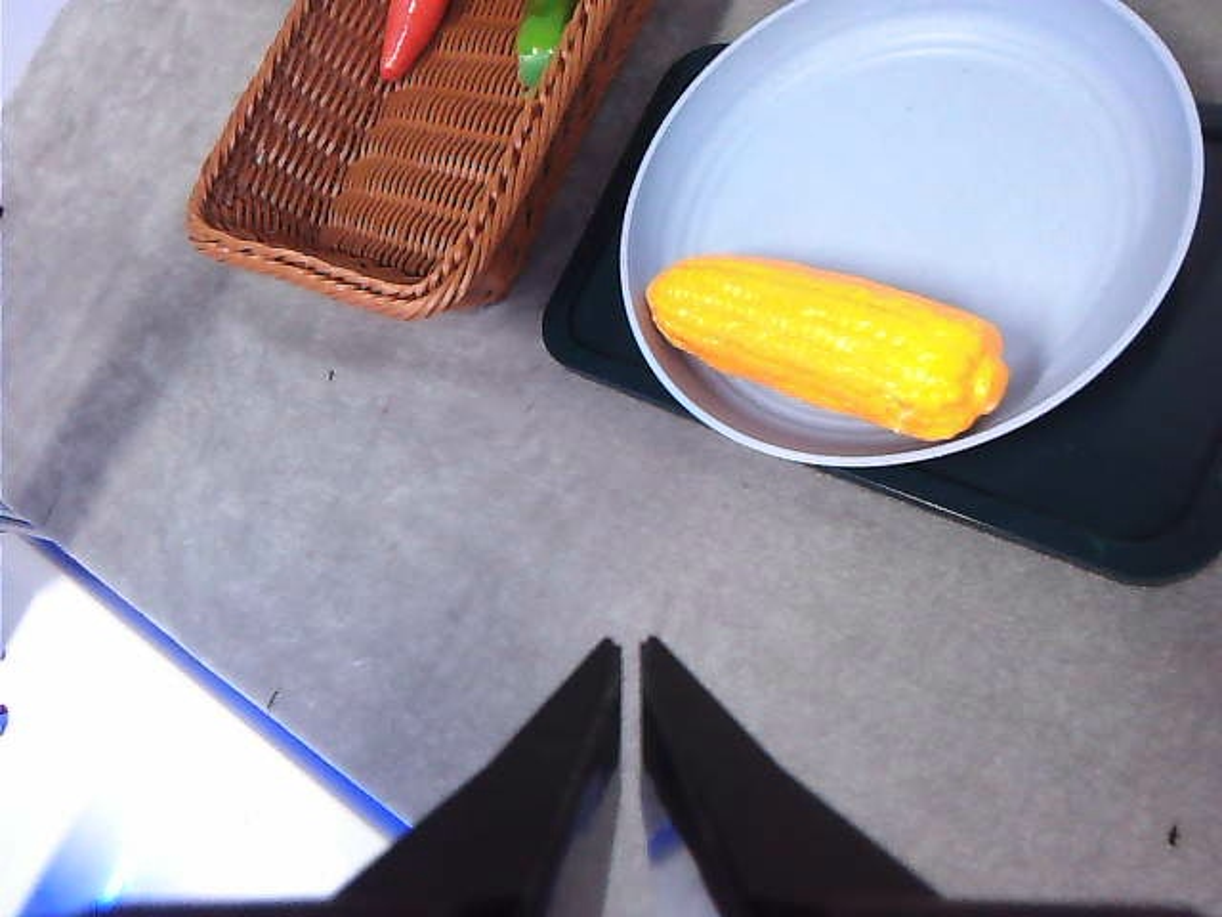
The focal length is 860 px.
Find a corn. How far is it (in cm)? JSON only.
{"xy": [892, 358], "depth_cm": 26.7}
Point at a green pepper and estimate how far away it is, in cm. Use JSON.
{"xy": [541, 33], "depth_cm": 38.0}
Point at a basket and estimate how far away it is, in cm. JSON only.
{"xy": [392, 199], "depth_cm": 43.5}
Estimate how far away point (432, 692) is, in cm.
35.0
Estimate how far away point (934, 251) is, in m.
0.314
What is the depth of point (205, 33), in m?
0.578
